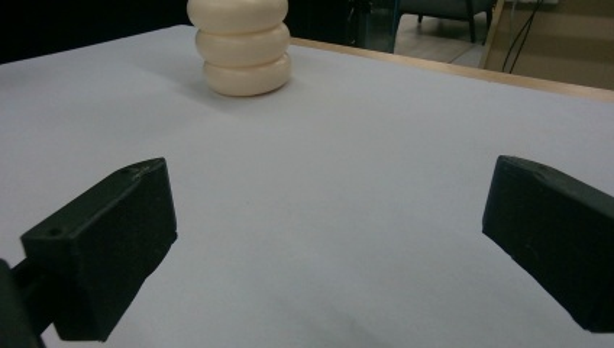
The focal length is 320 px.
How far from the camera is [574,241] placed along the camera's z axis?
0.066 metres

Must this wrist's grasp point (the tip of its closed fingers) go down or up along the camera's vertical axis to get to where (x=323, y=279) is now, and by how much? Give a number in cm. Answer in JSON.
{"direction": "down", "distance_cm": 4.7}

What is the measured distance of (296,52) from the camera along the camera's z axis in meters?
0.474

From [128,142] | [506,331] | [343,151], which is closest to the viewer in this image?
[506,331]

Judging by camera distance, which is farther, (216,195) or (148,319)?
(216,195)

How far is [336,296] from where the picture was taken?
151mm

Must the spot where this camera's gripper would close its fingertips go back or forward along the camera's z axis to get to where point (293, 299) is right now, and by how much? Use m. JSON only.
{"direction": "forward", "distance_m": 0.038}

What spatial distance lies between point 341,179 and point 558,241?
159 mm

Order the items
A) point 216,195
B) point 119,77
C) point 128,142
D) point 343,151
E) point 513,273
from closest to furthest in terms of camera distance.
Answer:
point 513,273
point 216,195
point 343,151
point 128,142
point 119,77

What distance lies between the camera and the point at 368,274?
0.527 feet

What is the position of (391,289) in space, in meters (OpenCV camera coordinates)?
(0.042, 0.056, 0.153)

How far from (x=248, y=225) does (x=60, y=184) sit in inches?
6.03

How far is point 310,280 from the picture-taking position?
6.27 inches

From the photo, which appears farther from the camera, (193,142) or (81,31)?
(81,31)

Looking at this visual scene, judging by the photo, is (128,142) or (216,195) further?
(128,142)

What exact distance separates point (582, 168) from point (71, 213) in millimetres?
291

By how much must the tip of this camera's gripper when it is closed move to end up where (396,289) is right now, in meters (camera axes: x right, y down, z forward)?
(0.035, 0.050, 0.041)

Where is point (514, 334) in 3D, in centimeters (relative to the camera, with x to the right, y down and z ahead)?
(8.9, 6.9, 13.3)

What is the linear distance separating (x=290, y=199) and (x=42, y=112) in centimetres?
31.1

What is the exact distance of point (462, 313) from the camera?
5.57 inches

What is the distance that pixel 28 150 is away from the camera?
0.272 meters

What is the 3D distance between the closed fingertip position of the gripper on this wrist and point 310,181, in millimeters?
111

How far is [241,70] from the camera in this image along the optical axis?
1.072 feet

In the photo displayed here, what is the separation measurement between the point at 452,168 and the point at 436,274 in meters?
0.098

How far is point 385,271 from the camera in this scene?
161 mm

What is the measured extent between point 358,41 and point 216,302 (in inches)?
65.20

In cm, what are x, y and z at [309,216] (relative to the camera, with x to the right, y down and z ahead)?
(0.2, 2.7, 19.6)
